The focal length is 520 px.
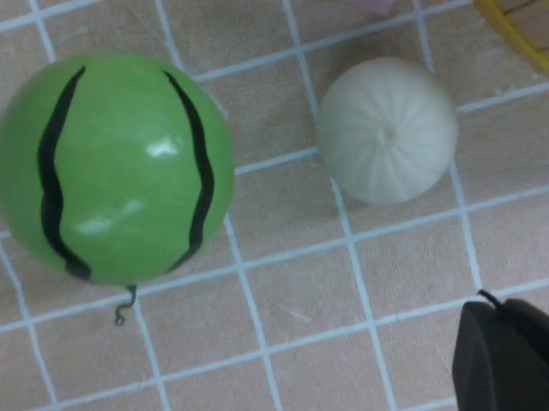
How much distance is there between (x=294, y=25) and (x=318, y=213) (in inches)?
3.03

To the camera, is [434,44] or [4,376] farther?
[4,376]

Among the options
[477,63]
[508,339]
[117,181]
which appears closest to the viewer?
[508,339]

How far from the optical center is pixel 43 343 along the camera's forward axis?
0.776 ft

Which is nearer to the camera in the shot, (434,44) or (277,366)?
(434,44)

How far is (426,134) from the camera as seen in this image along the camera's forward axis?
6.91 inches

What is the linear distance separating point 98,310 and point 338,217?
0.114 metres

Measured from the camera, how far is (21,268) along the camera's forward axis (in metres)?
0.232

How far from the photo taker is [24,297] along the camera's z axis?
0.234m

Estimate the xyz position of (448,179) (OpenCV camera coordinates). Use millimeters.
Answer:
(72, -11, 213)

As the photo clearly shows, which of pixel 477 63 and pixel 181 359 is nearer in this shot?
pixel 477 63

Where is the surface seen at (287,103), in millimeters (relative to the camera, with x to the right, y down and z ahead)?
(6, -42, 213)

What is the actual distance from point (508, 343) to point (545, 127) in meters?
0.142

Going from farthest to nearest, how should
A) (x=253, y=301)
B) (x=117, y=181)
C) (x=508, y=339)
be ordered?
(x=253, y=301), (x=117, y=181), (x=508, y=339)

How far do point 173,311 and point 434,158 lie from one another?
12.9 cm

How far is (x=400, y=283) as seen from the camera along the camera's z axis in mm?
220

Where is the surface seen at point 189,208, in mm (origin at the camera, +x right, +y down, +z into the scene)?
(-26, 1, 158)

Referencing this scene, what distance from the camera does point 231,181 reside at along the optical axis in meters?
0.179

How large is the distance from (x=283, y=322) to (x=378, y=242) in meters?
0.055

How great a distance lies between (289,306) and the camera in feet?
0.740

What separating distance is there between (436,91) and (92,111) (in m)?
0.114

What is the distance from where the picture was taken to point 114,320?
0.761 feet

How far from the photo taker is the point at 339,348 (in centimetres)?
22.7
